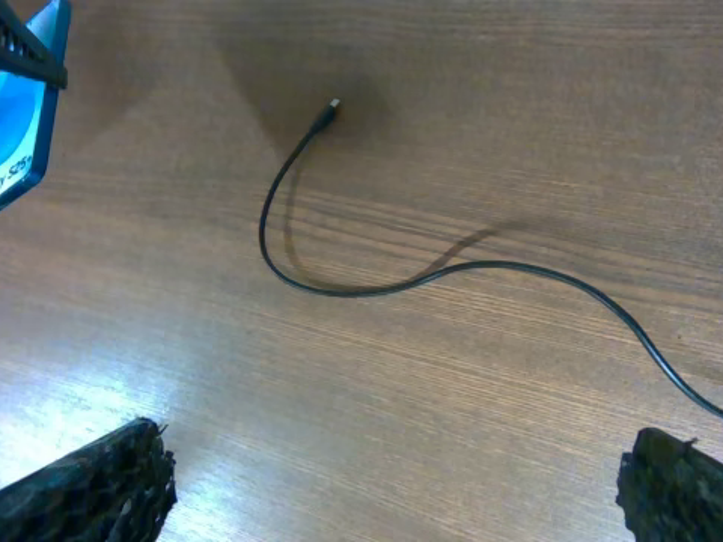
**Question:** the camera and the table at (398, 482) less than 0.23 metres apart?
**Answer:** No.

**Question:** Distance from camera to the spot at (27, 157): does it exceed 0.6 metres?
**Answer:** No.

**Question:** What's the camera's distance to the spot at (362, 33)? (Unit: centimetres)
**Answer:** Roughly 39.8 centimetres.

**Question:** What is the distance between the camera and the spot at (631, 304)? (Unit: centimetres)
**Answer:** Roughly 29.8 centimetres.

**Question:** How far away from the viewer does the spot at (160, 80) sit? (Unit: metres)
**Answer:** Roughly 0.474 metres.

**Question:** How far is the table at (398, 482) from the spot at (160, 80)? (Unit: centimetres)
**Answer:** Roughly 41.3 centimetres.

